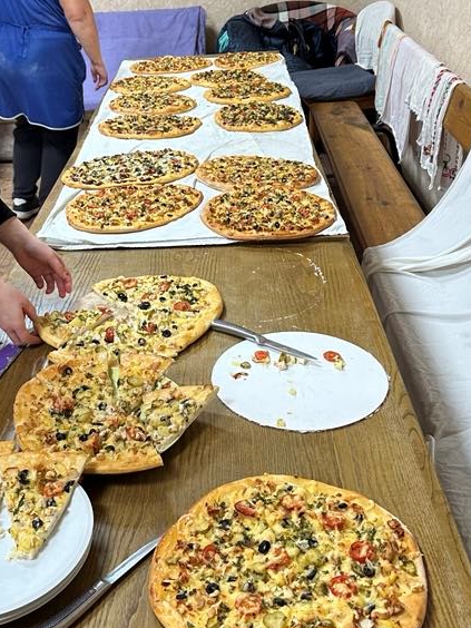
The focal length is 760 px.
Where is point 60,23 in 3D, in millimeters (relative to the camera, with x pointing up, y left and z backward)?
(1314, 790, -3272)

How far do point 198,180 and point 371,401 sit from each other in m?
1.18

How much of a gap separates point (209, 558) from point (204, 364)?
43cm

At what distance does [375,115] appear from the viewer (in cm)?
413

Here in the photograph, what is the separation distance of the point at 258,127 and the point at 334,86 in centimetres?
158

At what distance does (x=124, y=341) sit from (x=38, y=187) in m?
3.42

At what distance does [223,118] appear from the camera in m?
2.72

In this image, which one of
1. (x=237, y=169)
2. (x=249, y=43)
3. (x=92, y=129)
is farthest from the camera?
(x=249, y=43)

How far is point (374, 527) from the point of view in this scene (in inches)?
38.7

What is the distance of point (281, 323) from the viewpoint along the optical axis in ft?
4.76

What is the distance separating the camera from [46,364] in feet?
4.32

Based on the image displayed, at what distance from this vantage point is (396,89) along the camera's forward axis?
11.5 feet

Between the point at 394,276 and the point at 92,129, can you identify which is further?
the point at 92,129

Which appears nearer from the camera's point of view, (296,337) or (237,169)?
(296,337)

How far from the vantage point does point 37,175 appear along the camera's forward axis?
3781 mm

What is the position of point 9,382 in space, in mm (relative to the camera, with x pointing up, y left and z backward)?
(-115, 383, -1276)

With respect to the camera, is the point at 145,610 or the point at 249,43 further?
the point at 249,43

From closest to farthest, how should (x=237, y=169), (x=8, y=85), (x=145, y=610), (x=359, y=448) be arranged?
(x=145, y=610) → (x=359, y=448) → (x=237, y=169) → (x=8, y=85)

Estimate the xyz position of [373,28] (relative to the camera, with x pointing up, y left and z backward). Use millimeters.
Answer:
(1581, -765, -4124)

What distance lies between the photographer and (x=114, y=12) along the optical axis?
5.21 meters

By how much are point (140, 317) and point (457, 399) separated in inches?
30.8

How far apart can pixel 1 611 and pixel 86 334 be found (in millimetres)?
611

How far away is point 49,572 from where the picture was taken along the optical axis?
2.91 ft
